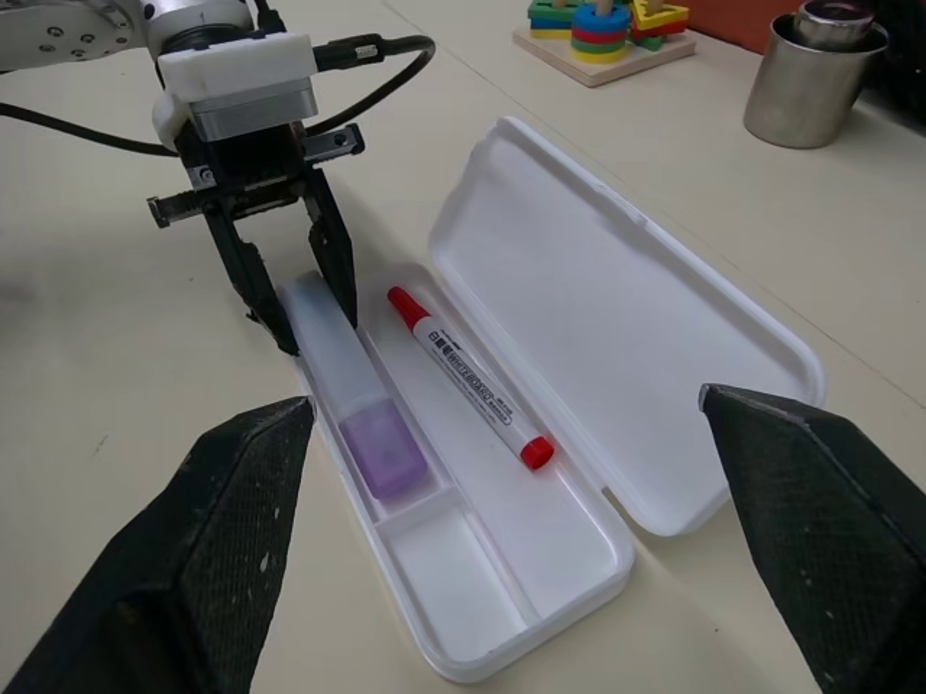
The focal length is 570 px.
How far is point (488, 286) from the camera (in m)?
0.290
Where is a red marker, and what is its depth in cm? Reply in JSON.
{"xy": [497, 405], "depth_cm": 26.0}
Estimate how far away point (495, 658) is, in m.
0.200
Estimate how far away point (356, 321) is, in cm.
29.8
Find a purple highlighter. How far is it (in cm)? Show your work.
Position in the image: (381, 441)
Endpoints: (320, 402), (375, 372)
Span in the image = √((375 - 320)² + (402 - 372)²) = 63 px
True span ≈ 2.9 cm
Distance from the camera = focal length × true span / span in the image = 570 × 2.9 / 63 = 26.2 cm
